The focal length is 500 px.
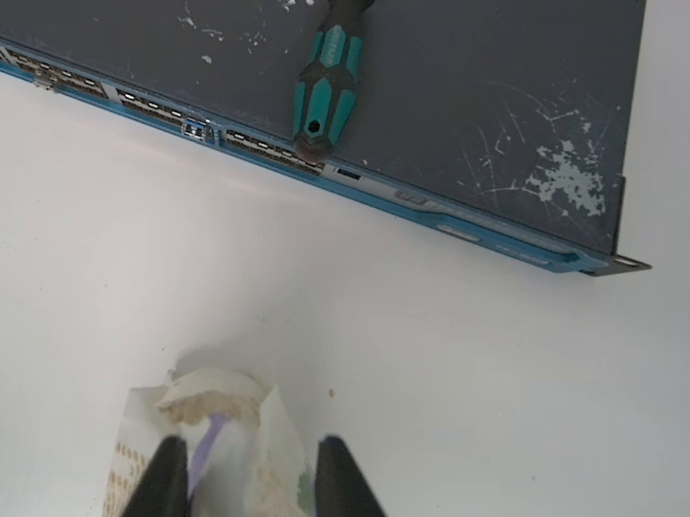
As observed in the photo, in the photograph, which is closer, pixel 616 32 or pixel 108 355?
pixel 108 355

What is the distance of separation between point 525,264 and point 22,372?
290mm

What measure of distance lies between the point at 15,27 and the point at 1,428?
202mm

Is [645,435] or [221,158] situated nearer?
[221,158]

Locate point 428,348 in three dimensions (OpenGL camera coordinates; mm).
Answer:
(43, -44, -303)

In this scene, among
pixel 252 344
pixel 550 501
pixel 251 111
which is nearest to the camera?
pixel 251 111

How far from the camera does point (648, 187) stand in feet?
1.134

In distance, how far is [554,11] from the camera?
0.975ft

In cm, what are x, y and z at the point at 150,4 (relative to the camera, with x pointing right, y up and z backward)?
(-10.8, 13.3, -25.0)

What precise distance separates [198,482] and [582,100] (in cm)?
27.6

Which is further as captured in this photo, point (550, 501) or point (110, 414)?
point (550, 501)

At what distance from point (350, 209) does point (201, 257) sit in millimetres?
93

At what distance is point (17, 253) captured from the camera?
260 mm

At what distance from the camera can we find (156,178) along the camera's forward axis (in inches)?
11.10

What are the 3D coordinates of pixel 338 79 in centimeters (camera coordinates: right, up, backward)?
(-0.4, 8.0, -23.4)

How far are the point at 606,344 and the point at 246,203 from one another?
217 mm

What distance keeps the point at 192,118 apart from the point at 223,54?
0.037 m

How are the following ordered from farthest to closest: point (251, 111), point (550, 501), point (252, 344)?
1. point (550, 501)
2. point (252, 344)
3. point (251, 111)

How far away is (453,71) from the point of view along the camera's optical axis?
280mm

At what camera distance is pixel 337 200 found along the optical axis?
0.996 ft

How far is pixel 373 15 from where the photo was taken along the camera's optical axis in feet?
0.902

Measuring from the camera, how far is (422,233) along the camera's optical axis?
31.2 cm

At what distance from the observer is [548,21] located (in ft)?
0.969
